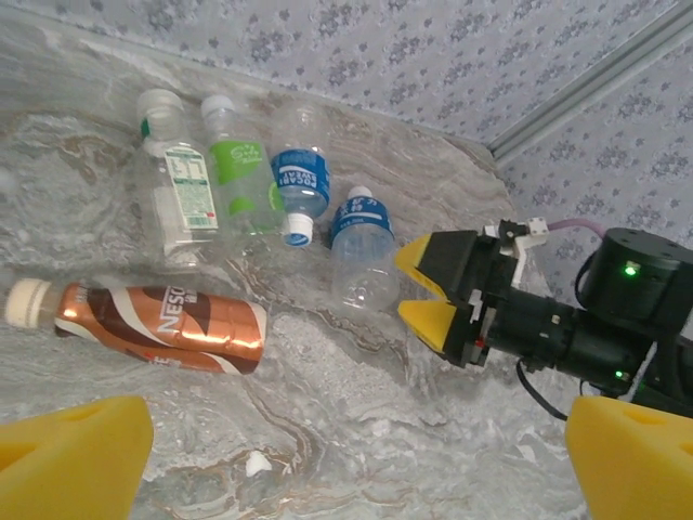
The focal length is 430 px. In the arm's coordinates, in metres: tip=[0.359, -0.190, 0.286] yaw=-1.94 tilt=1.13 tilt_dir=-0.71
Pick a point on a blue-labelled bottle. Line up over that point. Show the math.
Blue-labelled bottle: pixel (301, 124)
Going straight down, the gripper lands at: (123, 492)
Gap right in the image ≈ 0.068 m
Gap up in the image ≈ 0.342 m
Image right, in the arm's axes = (cos(yaw), sin(yaw)) = (cos(-1.94), sin(-1.94)) = (-0.361, -0.933)
Image up, in the arm's axes = (-sin(yaw), cos(yaw)) = (0.933, -0.361)
Move = gap right * image right + gap up * image up = 0.068 * (-0.361, -0.933) + 0.342 * (0.933, -0.361) = (0.295, -0.187) m
Goal = tip + move = (0.359, -0.190) + (0.295, -0.187) = (0.654, -0.377) m
Distance to move = sqrt(0.295^2 + (-0.187)^2) = 0.349 m
Lined up before the move (within 0.02 m)? 0.349 >= 0.02, so no
